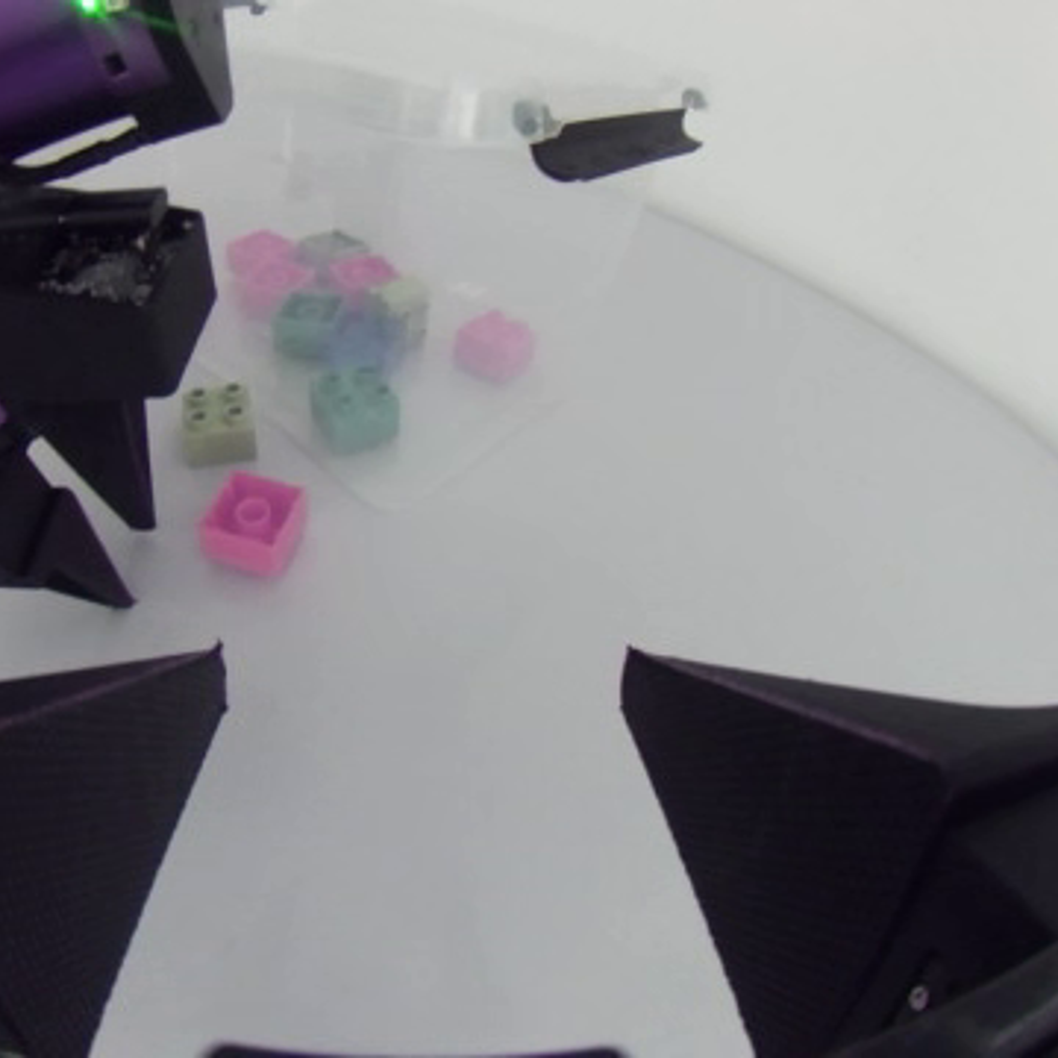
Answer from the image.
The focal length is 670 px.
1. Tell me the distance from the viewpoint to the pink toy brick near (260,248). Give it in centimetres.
Roughly 22.1 cm from the viewpoint.
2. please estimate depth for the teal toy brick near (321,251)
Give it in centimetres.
Its depth is about 20.3 cm.
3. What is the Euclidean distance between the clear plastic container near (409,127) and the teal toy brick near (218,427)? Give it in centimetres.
That's roughly 17.4 cm.
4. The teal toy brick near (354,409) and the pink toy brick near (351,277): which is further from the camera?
The teal toy brick is further.
